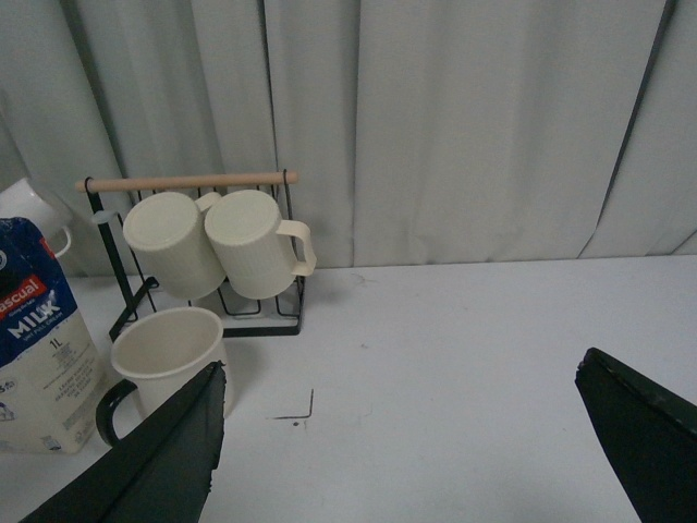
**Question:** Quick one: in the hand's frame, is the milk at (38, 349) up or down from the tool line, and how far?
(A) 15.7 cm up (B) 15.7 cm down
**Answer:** (B)

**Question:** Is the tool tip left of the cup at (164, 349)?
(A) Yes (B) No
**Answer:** (B)

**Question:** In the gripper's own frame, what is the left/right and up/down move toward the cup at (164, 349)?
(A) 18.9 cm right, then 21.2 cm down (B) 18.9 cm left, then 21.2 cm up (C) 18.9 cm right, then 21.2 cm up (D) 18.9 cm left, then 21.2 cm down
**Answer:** (D)

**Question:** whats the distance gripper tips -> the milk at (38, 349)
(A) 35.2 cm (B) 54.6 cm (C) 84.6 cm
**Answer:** (A)

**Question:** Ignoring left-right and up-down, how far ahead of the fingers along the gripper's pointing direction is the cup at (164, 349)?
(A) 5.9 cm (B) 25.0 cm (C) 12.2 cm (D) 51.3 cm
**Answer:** (B)

